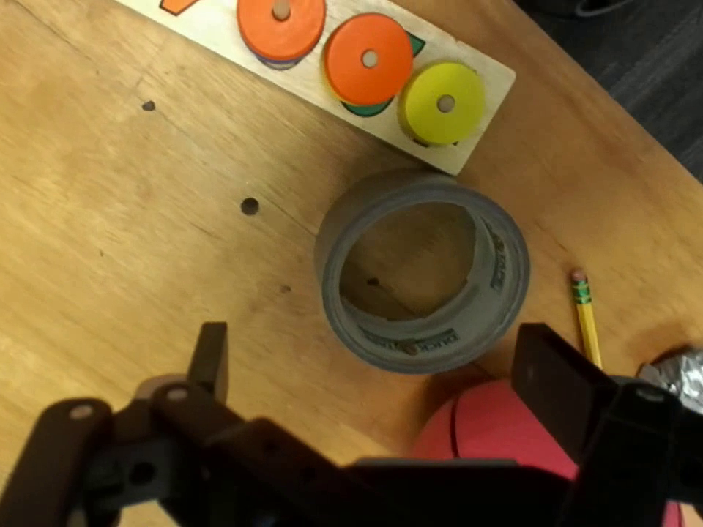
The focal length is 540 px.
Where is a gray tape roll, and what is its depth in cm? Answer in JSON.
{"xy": [427, 345], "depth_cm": 26.4}
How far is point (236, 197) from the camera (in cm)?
27.8
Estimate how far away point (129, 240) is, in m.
0.29
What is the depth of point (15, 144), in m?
0.27
